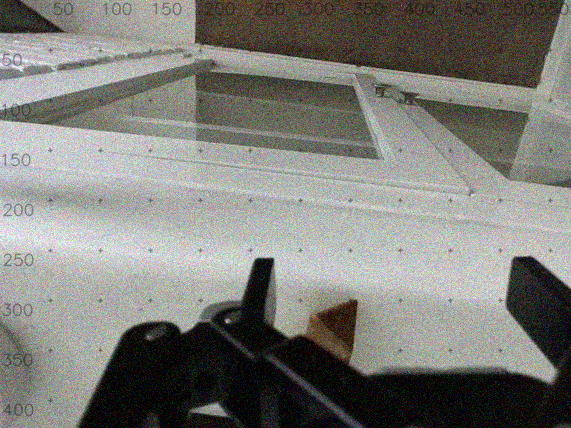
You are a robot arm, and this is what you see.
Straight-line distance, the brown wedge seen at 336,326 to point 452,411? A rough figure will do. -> 0.11 m.
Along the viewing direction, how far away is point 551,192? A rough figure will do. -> 0.36 m.
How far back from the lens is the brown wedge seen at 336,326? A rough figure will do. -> 0.19 m.
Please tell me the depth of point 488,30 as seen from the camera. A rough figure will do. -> 1.27 m.
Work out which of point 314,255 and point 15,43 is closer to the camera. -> Point 314,255.
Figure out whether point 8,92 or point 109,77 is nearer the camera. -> Point 8,92.
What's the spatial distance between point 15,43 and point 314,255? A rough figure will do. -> 0.92 m.
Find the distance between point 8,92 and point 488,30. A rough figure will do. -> 1.25 m.
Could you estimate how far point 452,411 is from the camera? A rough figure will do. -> 0.08 m.
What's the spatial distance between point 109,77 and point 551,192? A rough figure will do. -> 0.64 m.
